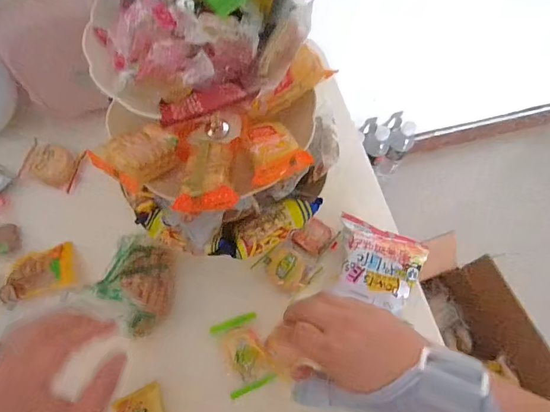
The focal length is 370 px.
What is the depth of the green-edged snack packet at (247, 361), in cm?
40.0
